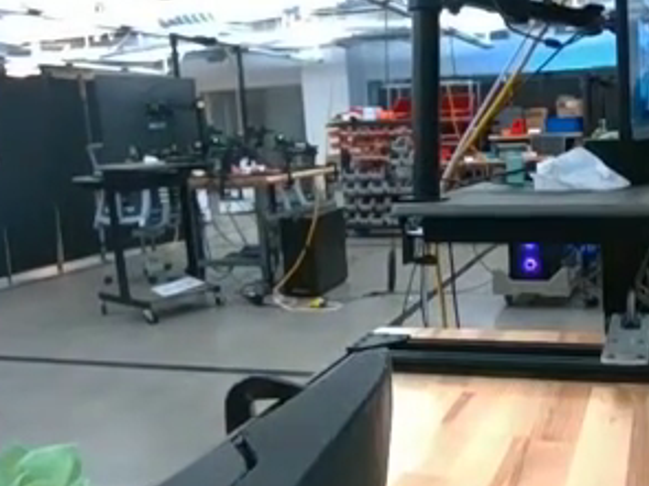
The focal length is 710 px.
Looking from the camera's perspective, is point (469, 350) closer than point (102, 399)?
Yes

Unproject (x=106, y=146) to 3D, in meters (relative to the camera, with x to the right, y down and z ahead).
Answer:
(-1.281, -0.584, 4.664)

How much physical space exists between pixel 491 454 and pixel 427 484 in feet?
0.23

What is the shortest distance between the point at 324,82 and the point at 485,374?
4.94 metres

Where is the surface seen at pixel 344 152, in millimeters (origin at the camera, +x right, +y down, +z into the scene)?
(162, -639, 5154)

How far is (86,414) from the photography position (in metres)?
3.04

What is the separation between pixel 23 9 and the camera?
5795 mm

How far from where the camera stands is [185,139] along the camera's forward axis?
4.86m

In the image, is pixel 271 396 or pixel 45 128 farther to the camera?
pixel 45 128

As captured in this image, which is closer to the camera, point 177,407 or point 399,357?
point 399,357

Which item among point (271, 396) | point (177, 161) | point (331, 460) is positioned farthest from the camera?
point (177, 161)

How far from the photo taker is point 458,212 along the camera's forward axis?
1.15 meters

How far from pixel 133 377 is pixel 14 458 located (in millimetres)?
3228

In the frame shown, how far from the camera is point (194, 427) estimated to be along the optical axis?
9.091 ft

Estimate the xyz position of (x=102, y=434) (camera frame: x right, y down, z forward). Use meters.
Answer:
(-0.801, 0.712, 2.827)

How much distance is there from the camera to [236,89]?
5634 mm

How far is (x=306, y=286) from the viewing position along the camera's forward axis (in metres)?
4.53

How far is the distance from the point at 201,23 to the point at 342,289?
97.04 inches

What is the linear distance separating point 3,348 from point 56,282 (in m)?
1.49

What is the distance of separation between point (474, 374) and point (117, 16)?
5581 mm

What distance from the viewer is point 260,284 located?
15.266 feet

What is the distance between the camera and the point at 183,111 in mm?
4871

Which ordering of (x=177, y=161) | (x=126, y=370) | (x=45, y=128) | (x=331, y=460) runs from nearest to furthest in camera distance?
(x=331, y=460) < (x=126, y=370) < (x=177, y=161) < (x=45, y=128)
